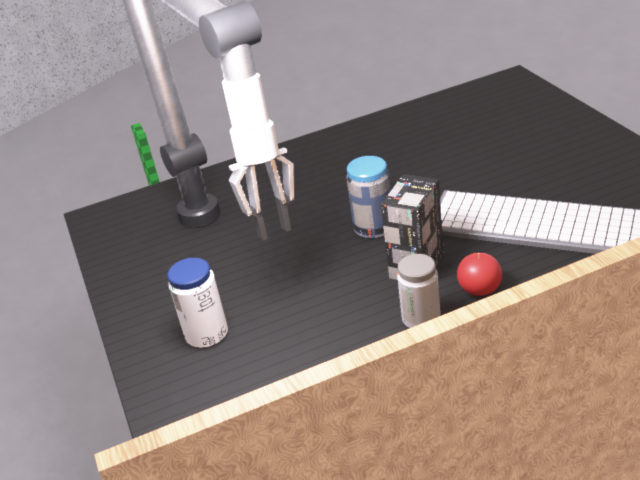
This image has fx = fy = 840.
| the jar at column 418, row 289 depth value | 1.28 m |
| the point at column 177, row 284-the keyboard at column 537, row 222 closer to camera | the point at column 177, row 284 |
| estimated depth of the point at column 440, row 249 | 1.47 m |
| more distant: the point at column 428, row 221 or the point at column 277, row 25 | the point at column 277, row 25 |
